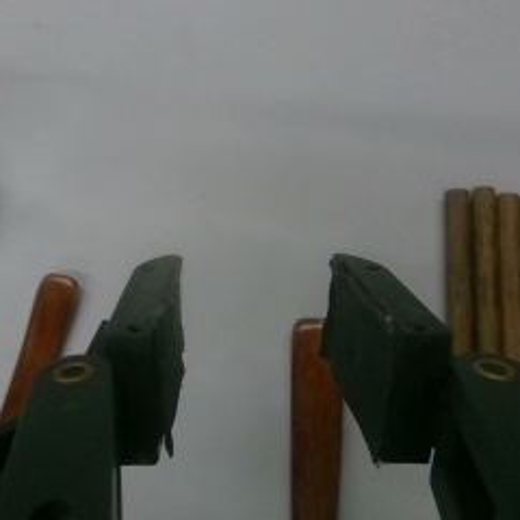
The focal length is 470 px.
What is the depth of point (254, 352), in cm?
15.4
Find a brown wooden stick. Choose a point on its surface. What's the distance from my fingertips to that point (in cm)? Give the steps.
Where the fingertips would meet: pixel (251, 288), depth ≈ 11.2 cm
Brown wooden stick: pixel (315, 391), depth ≈ 13.8 cm
Ahead = object depth - fingertip depth = 13.8 - 11.2 = 2.6 cm
Right of the fingertips ≈ 2.1 cm
Down from the fingertips ≈ 3.2 cm
Total distance = sqrt(ahead^2 + right^2 + down^2) = sqrt(2.6^2 + 2.1^2 + 3.2^2) = 4.6 cm
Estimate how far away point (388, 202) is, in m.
0.165
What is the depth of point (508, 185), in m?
0.159
